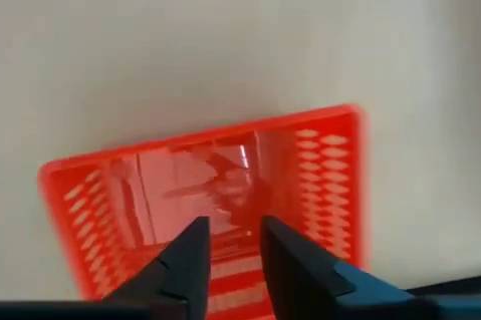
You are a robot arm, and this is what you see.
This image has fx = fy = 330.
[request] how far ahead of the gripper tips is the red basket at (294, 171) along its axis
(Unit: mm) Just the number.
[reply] 106
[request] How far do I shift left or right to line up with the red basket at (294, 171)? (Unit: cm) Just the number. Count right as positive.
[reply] +4.2
